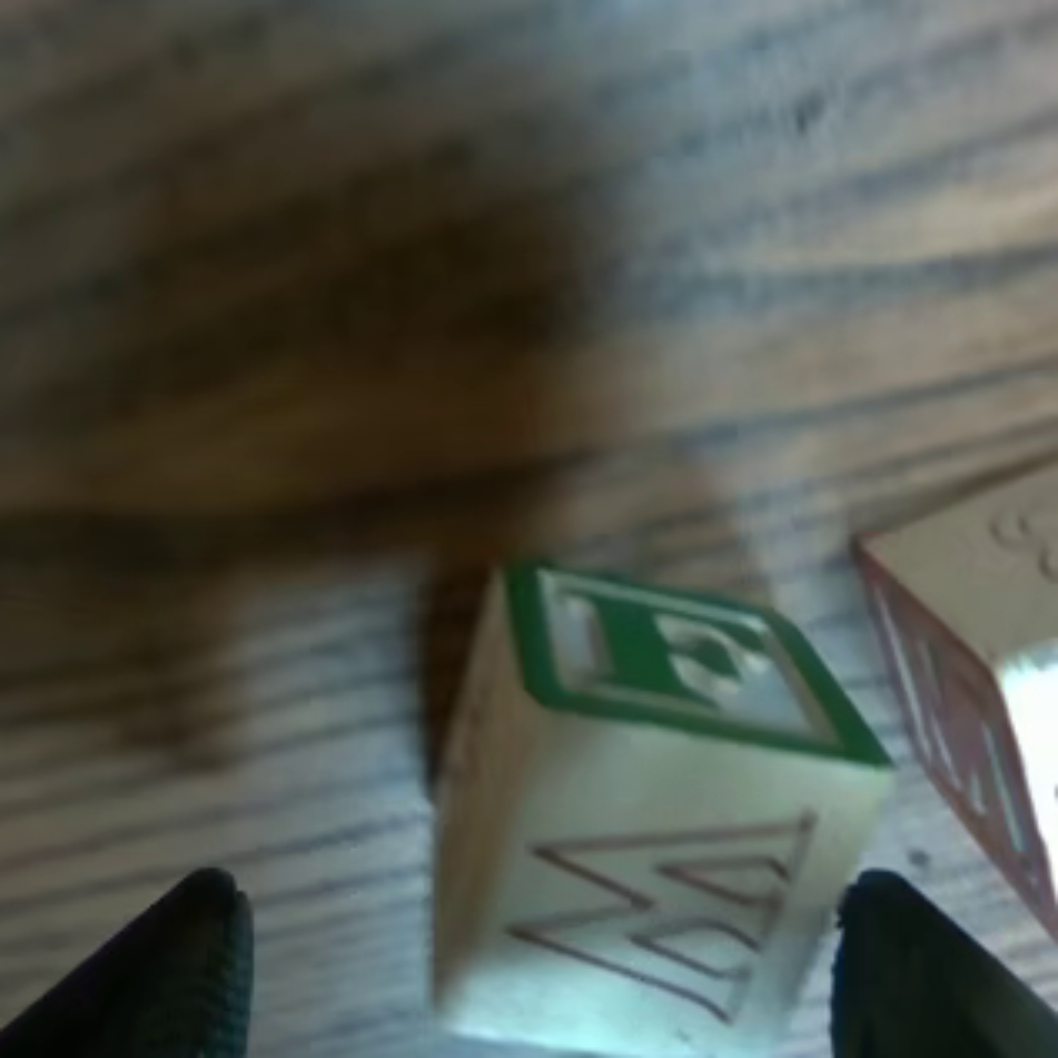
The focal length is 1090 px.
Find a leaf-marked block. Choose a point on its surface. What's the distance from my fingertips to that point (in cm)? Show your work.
Where the fingertips would meet: pixel (517, 930), depth ≈ 9.5 cm
Leaf-marked block: pixel (662, 789), depth ≈ 8.0 cm
Ahead = object depth − fingertip depth = 8.0 − 9.5 = -1.5 cm
Right of the fingertips ≈ 1.1 cm
Down from the fingertips ≈ -1.6 cm
Straight-line distance = √(ahead² + right² + down²) = √((-1.5)² + 1.1² + (-1.6)²) = 2.5 cm
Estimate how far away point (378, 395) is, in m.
0.10
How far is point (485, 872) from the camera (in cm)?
8.2
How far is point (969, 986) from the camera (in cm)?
7.2
